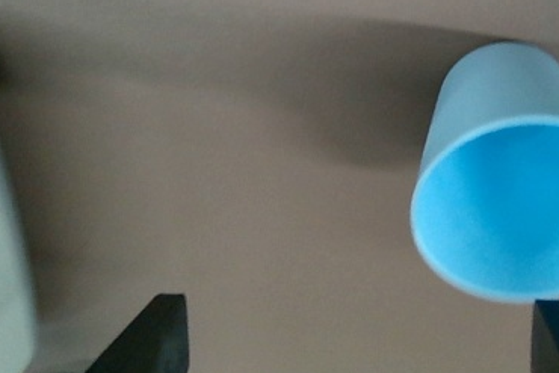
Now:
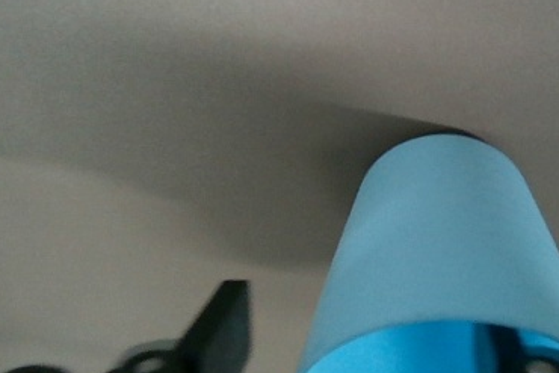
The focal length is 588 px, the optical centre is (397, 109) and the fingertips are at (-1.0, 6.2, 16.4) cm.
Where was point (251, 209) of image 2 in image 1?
[358, 117]
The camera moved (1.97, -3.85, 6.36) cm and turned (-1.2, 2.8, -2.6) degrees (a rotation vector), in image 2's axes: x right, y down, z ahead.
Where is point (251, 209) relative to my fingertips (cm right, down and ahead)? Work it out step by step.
Match in image 1: (358, 117)
Lens distortion: small
With the camera's turn undone = (358, 117) rotated by (1.2, -2.8, 2.6) degrees = (329, 102)
Parallax in y = 102 − 209 = -107 px
Pixels from centre = 102 − 109 = -7 px
Depth = (focal length × move down − pixels from centre × move ahead) / parallax = (588 × (-3.85) − (-7) × 6.36) / (-107) = (-2263.8 − (-44.52)) / (-107) = -2219.28 / (-107) = 20.7 cm
Right of the camera = (x − centre x) × depth / focal length = (251 − 397) × 20.7 / 588 = -5.1 cm
Down from the camera = (y − centre y) × depth / focal length = (209 − 109) × 20.7 / 588 = 3.5 cm
Offset = (right, down, depth) − fingertips = (-5.1, 3.5, 20.7) − (-1.0, 6.2, 16.4) = (-4.1, -2.7, 4.3) cm
Is that point where the fingertips would close? no
